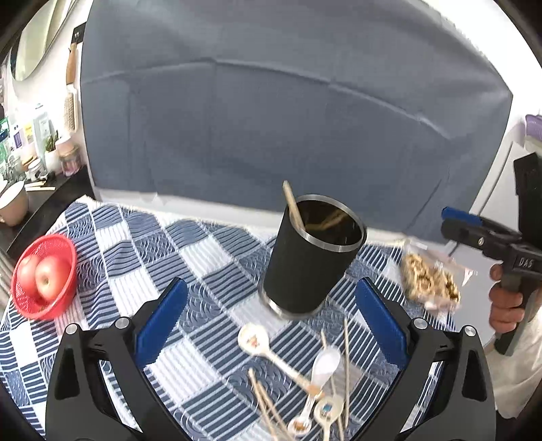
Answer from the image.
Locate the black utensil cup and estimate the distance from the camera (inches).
308,254, 8.7 inches
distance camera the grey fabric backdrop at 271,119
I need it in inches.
13.8 inches
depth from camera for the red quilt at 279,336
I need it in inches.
not in view
